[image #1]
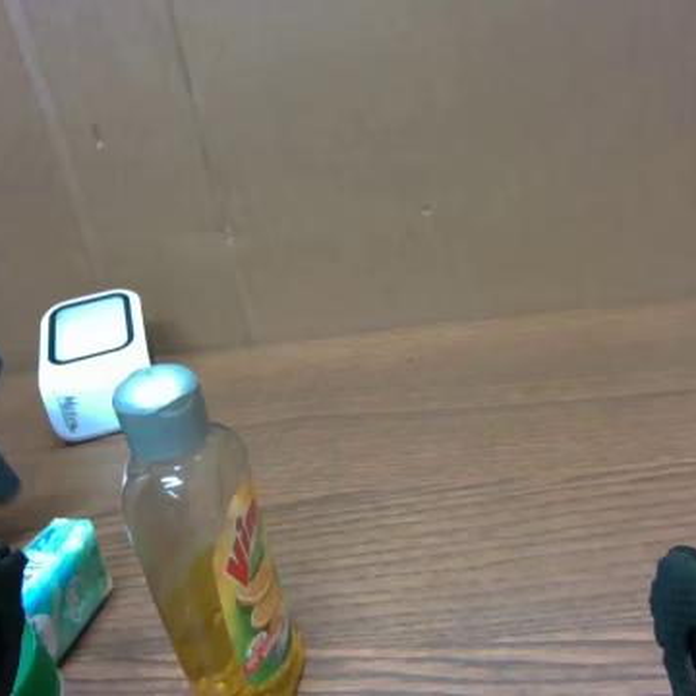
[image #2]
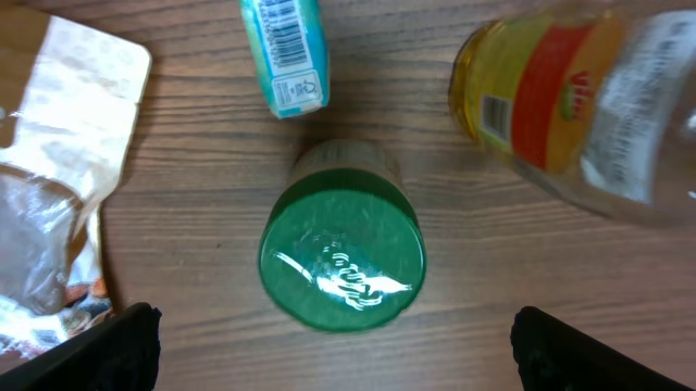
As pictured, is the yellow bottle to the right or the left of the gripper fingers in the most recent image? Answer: right
